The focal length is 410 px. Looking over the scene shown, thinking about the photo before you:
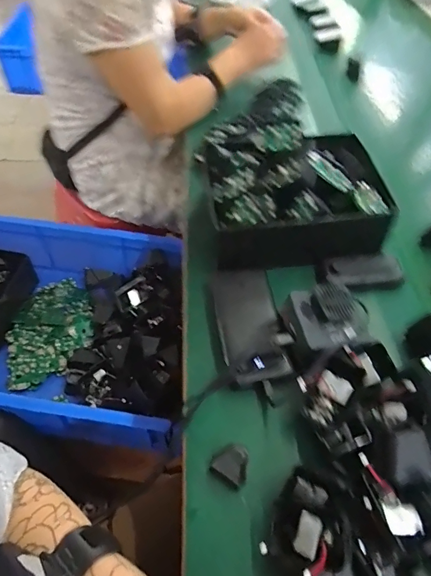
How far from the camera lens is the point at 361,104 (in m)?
1.022

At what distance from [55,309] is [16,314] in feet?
0.250

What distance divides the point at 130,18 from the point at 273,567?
0.770 meters

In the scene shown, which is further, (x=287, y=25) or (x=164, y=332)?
(x=287, y=25)

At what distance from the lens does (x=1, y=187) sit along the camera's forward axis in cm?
185.1

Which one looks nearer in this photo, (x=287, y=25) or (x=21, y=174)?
(x=287, y=25)

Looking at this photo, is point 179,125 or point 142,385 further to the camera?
point 179,125

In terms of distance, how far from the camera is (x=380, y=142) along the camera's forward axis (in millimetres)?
1095

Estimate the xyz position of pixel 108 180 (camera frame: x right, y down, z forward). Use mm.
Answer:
(-241, -242, 916)

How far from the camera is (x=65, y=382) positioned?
2.540 feet

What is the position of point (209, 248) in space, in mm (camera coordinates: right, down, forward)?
(-7, -50, 523)

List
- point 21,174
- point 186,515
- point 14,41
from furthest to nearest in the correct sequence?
point 21,174 → point 14,41 → point 186,515

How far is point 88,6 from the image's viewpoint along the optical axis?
639 mm

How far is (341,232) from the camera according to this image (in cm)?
54.1

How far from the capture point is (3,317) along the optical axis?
0.841m

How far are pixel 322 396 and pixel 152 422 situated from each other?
300mm

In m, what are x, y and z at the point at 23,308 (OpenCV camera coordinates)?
(-0.404, 0.044, 0.860)

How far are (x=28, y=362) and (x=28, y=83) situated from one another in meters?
0.965

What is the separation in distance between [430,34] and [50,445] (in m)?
1.697

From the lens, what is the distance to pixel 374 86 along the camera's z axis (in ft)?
5.064

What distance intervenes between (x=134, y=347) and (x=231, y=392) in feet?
1.143

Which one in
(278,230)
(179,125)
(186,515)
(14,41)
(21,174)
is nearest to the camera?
(186,515)

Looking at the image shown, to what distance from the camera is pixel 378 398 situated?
0.425 m
